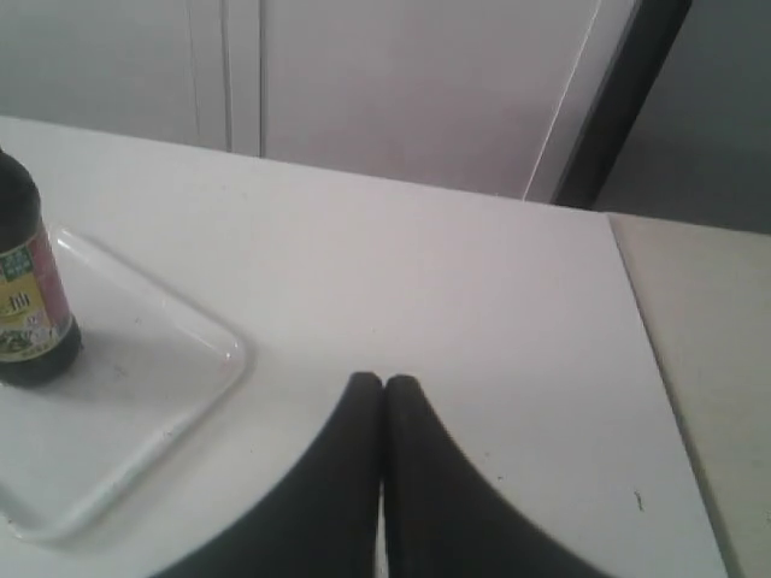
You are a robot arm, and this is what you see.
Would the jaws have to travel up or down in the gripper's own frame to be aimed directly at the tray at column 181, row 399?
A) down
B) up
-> A
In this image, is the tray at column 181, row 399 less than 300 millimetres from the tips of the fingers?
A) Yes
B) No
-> B
